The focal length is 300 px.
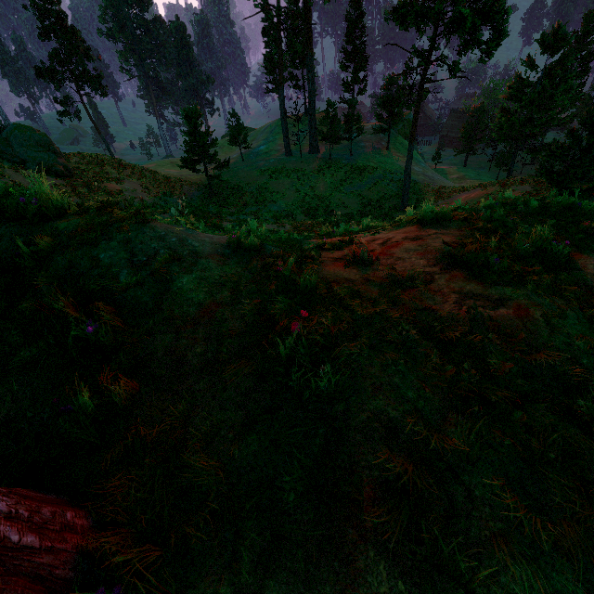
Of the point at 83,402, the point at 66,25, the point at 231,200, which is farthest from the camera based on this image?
the point at 66,25

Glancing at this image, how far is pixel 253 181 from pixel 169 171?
1456cm

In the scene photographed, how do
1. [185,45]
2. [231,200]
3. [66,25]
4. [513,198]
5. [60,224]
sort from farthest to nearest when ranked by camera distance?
1. [185,45]
2. [66,25]
3. [231,200]
4. [513,198]
5. [60,224]

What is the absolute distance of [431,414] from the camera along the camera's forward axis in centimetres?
197

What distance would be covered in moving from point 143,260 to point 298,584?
3043 mm

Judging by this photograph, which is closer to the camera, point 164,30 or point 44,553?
point 44,553

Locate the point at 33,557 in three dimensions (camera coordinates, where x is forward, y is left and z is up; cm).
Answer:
(130, 115, -114)

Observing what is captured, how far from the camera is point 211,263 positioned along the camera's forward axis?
3.38 metres

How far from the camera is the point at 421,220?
6082 mm

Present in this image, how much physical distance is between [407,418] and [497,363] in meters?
0.99

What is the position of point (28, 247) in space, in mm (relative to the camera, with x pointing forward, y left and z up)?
(3404, 3080, 569)

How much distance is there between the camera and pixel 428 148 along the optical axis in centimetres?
7906

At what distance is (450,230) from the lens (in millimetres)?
5164

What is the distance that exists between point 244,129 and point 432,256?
137 ft

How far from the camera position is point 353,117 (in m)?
34.9

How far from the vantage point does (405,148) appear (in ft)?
149

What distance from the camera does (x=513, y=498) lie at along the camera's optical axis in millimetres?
1570

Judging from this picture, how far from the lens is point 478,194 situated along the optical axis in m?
26.0

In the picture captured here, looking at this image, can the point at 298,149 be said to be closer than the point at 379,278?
No

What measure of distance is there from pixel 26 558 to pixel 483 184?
35582 mm

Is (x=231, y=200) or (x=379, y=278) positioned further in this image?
(x=231, y=200)

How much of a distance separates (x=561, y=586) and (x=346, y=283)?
275 centimetres

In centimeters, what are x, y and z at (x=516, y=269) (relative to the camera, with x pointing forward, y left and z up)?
(378, -280, 35)
